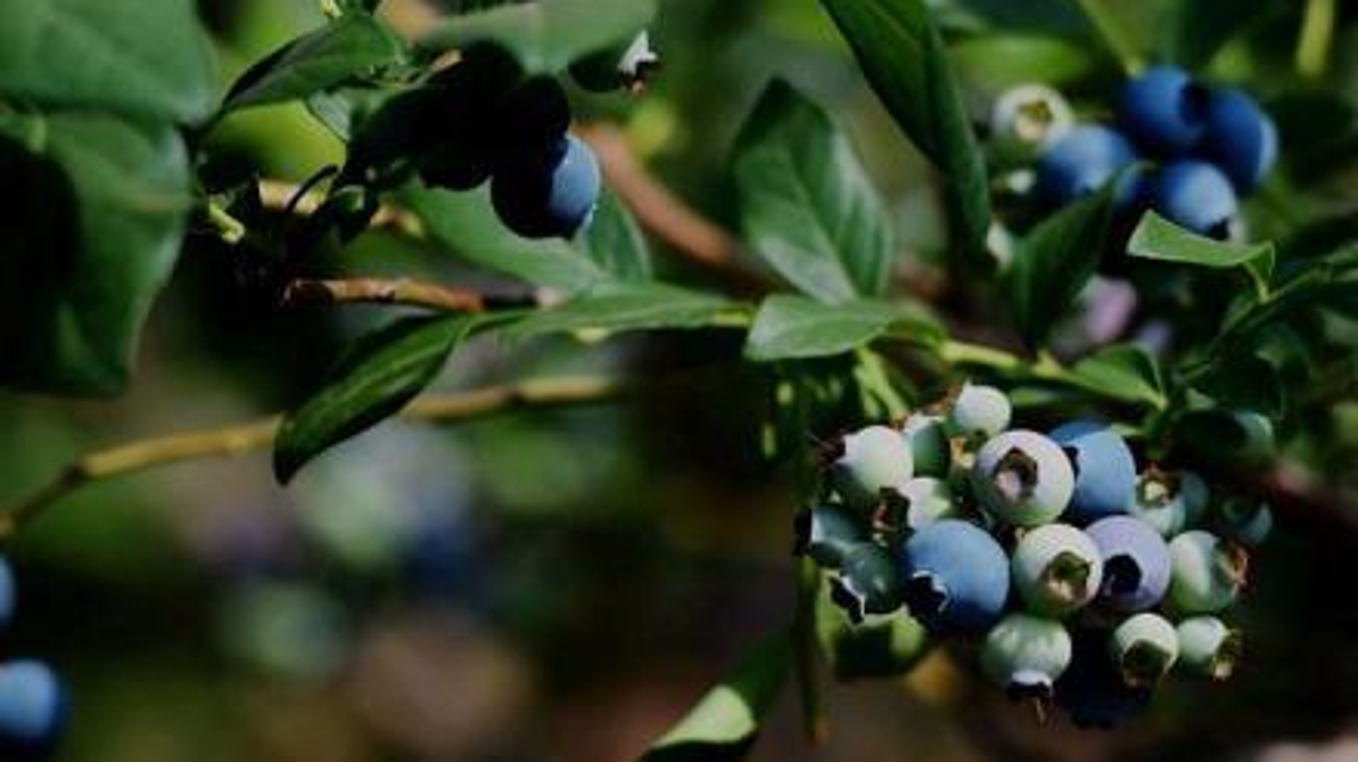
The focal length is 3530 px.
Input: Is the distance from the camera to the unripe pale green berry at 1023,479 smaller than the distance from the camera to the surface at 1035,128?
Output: yes
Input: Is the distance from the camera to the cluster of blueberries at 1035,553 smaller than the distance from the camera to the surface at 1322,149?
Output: yes
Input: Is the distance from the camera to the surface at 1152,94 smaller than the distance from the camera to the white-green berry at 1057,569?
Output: no
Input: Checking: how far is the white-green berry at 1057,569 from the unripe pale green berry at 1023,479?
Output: roughly 12 mm
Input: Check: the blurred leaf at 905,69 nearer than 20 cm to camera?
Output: no
